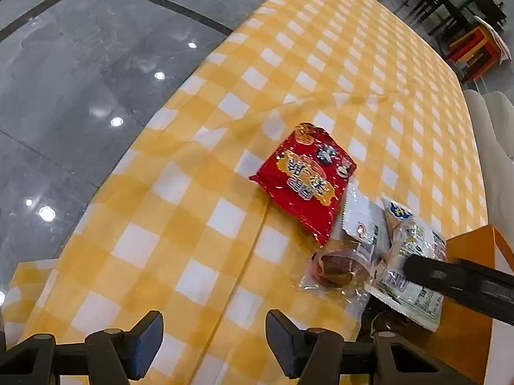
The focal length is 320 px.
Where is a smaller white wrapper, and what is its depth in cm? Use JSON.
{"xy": [362, 217], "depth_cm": 29.1}
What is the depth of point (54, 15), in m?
0.772
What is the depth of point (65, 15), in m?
0.785
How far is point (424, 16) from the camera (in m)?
2.172
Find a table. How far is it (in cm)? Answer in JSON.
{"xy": [341, 64], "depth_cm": 42.1}
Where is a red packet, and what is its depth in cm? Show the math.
Location: (305, 183)
Edges: (278, 145), (341, 206)
Span in the image = sqrt((341 - 278)^2 + (206 - 145)^2) = 88 px
Physical span: about 8.3 cm
Distance = focal length * physical span / span in the image = 320 * 8.3 / 88 = 30.2 cm
